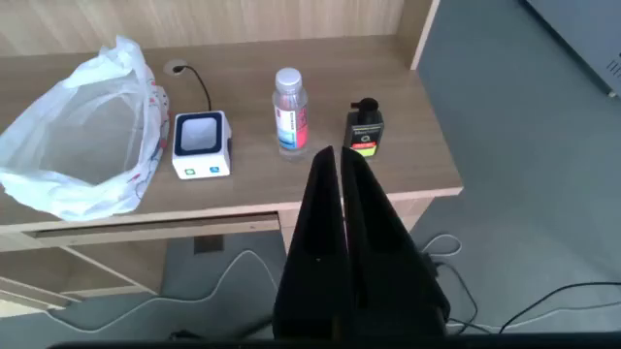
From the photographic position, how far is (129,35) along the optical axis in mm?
666

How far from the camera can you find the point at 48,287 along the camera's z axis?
920mm

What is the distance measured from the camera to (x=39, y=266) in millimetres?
947

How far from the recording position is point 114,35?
667mm

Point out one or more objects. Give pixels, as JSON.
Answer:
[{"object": "bottle", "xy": [289, 111]}, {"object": "bag", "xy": [82, 136]}]

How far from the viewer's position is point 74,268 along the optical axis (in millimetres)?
949

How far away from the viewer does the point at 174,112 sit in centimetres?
63.3

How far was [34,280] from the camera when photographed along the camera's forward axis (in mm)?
926

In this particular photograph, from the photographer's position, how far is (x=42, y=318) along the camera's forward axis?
3.223 feet
